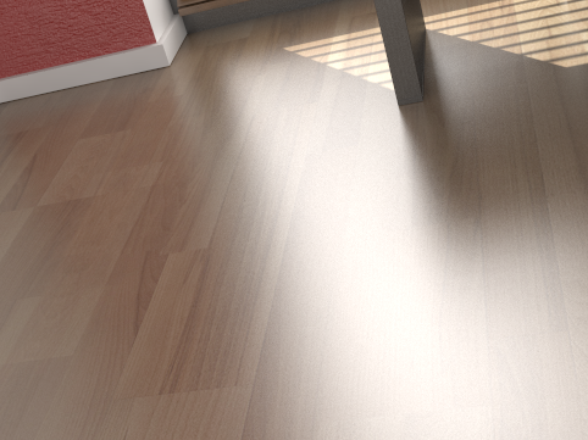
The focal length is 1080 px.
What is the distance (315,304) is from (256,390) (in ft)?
0.67

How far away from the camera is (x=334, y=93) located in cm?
232

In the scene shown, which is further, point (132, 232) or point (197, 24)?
point (197, 24)

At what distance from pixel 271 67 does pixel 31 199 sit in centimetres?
67

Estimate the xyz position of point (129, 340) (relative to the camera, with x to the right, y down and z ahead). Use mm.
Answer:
(-255, 189, 1671)

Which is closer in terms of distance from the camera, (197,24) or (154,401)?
(154,401)

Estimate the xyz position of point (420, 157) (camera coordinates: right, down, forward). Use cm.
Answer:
(22, -11, 196)

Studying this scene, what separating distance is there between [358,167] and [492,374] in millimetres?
673

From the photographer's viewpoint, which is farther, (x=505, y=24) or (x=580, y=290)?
(x=505, y=24)

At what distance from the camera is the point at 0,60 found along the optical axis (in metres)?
2.82

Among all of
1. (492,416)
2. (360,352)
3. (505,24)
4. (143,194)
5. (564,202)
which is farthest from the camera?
(505,24)

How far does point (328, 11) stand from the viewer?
2.80m

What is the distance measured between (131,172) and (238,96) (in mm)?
350

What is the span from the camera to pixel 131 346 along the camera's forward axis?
166 cm

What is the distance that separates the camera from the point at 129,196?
2.13 m

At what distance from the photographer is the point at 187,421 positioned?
1.46 m

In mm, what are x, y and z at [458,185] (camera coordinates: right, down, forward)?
(270, -57, 1837)

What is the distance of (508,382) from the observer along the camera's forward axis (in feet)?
4.52

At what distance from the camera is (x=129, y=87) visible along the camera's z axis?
2.70m

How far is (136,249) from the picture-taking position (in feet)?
6.34

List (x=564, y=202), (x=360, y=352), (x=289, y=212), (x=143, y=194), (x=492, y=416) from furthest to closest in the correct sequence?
1. (x=143, y=194)
2. (x=289, y=212)
3. (x=564, y=202)
4. (x=360, y=352)
5. (x=492, y=416)

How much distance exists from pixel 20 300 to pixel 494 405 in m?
0.90

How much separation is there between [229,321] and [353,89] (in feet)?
2.69
